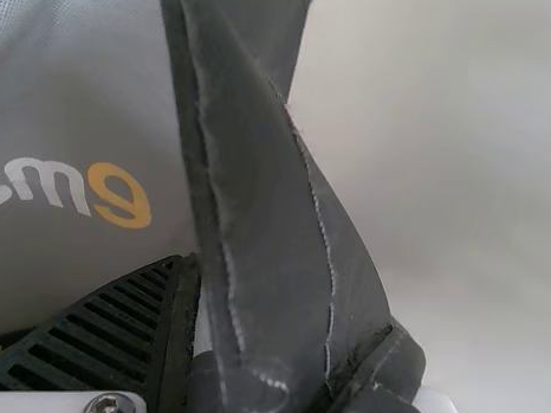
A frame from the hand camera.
Prompt: Roughly how far is the surface at (x=468, y=266) from the surface at (x=477, y=355) in the actual scene? Tell me briefly.
Response: About 5.3 cm, straight-line.

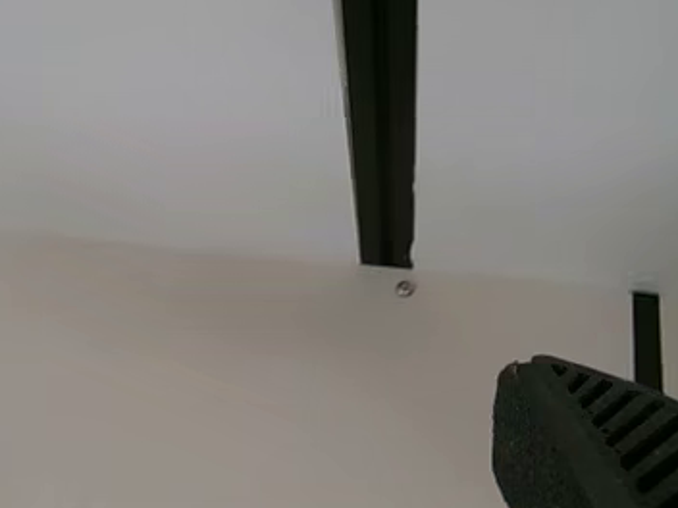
Prompt: Roughly how far is the surface at (x=438, y=135) from the surface at (x=122, y=41) in the actual scene? Tell me briefly.
Response: About 19.6 cm, straight-line.

